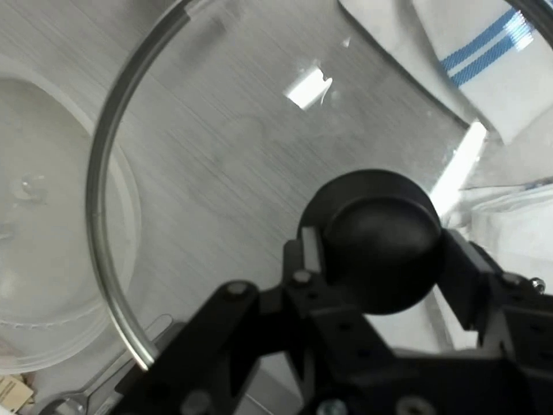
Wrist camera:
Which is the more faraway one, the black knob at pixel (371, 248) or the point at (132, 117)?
point at (132, 117)
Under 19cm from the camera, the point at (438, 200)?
No
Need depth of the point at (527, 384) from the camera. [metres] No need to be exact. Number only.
0.08
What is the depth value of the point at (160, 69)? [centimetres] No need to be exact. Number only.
35
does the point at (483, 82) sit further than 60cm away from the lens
No
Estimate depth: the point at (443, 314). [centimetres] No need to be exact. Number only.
35
